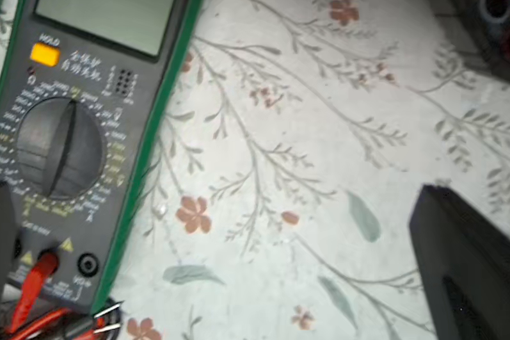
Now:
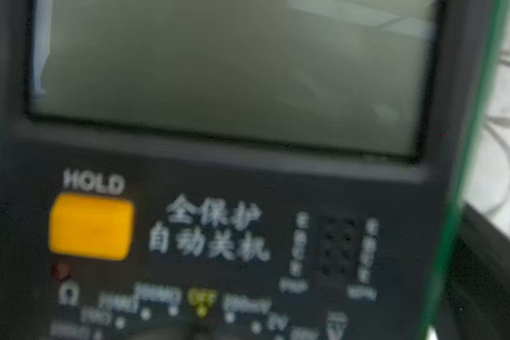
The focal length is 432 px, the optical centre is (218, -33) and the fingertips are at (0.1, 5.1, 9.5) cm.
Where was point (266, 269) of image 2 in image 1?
[98, 84]
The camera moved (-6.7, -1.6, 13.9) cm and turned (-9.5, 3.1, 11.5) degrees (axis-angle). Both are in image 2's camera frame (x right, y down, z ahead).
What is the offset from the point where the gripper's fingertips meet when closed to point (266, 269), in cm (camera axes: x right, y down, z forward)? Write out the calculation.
In image 1: (98, 84)
Lens distortion: small
With the camera's turn undone = (98, 84) rotated by (9.5, -3.1, -11.5) degrees = (96, 35)
Shift in y = 35 - 269 = -234 px
Pixels from centre = 35 - (-33) = 68 px
Depth = (focal length * move down - pixels from centre * move ahead) / shift = (432 * (-1.6) - 68 * 13.9) / (-234) = (-691.2 - 945.2) / (-234) = -1636.4 / (-234) = 7.0 cm
Right of the camera ≈ 0.8 cm
Down from the camera ≈ 4.6 cm
From the fingertips = (right, down, depth) - fingertips = (0.8, 4.6, 7.0) - (0.1, 5.1, 9.5) = (0.7, -0.5, -2.5) cm
Would closing now pinch that exact spot? maybe
